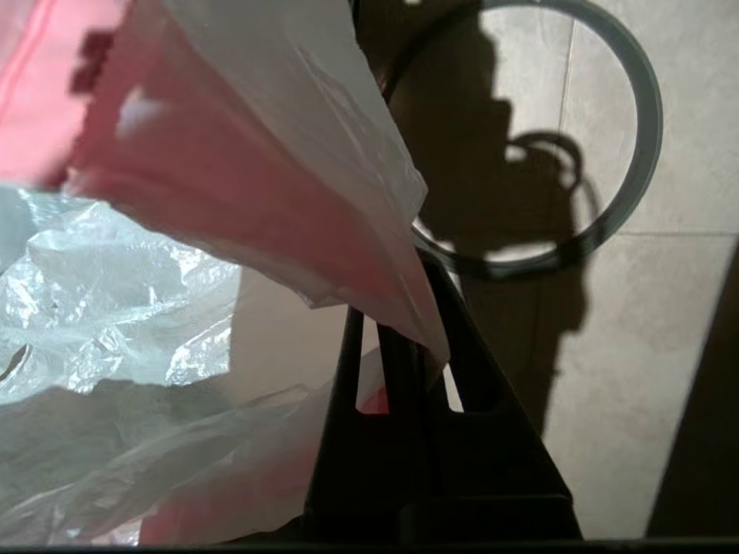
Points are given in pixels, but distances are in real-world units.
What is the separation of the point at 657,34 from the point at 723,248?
0.21 m

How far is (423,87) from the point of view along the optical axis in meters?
0.45

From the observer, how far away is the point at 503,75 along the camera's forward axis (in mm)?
436

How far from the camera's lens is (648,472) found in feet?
1.93

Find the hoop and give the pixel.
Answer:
[625,162]

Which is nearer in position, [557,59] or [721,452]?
[557,59]

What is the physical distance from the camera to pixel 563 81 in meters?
0.43

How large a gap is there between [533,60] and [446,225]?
16.4 centimetres

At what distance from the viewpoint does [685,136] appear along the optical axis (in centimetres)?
44.0

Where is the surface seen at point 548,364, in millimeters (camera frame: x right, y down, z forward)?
(195, 96, 545)

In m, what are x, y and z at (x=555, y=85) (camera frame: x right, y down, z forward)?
(0.161, -0.167, 0.434)

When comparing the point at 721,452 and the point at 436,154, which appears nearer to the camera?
the point at 436,154

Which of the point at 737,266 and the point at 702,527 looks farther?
the point at 702,527

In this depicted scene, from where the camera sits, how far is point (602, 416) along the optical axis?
56.5 cm

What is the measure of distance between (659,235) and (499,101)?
20.3 centimetres

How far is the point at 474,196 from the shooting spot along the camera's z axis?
0.48 m

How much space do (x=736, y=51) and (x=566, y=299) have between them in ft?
0.83

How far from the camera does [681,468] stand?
58.3cm
